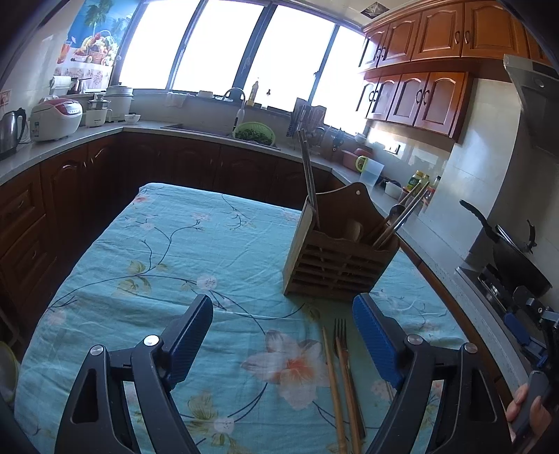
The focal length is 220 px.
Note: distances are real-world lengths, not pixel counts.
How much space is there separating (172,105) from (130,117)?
42.4cm

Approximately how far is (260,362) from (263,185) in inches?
47.99

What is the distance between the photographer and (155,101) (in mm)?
1306

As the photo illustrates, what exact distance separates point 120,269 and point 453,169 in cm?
121.4

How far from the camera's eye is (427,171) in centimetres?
113.1

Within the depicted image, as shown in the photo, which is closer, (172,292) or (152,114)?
(172,292)

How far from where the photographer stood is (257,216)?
0.511 meters

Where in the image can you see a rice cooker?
[56,118]

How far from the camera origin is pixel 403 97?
1.021 meters

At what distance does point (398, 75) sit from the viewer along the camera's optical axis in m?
1.026

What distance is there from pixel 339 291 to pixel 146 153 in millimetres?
1356

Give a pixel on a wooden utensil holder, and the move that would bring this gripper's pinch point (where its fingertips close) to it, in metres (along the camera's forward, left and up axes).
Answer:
(336,258), offset (0.164, -0.075, 0.007)

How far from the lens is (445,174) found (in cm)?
78.8

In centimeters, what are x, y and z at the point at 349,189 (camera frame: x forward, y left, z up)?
(31.0, -10.1, 7.6)

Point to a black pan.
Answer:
[513,258]

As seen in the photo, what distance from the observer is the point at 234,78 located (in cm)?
148.0

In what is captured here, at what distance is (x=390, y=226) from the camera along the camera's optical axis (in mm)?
307

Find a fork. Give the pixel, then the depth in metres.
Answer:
(344, 352), 0.254 metres

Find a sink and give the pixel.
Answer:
[217, 131]

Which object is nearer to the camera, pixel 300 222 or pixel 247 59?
pixel 300 222

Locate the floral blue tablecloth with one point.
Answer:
(174, 251)

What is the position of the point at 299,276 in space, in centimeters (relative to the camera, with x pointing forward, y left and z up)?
(30.7, -2.4, -5.3)

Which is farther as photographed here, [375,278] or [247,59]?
[247,59]
